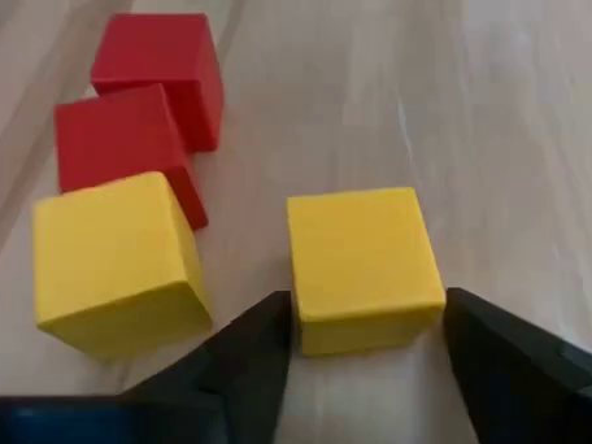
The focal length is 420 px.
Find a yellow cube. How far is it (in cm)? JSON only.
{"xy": [368, 281], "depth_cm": 8.6}
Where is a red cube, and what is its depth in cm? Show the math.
Location: (157, 46)
Endpoints: (92, 82), (221, 82)
Apparent span = 221 − 92 = 129 px
Real span ≈ 3.9 cm
Depth = focal length × real span / apparent span = 420 × 3.9 / 129 = 12.7 cm
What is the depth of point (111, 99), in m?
0.11
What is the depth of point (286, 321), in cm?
9.9
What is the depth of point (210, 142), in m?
0.14
